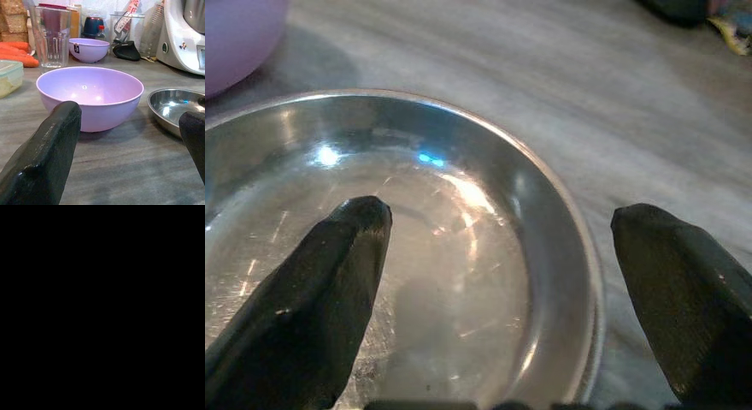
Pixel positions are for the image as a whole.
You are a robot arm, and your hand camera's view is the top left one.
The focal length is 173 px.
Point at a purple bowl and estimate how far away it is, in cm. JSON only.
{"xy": [89, 96], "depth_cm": 28.9}
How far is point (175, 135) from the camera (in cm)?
24.0
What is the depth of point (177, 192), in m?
0.168
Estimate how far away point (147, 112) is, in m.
0.299
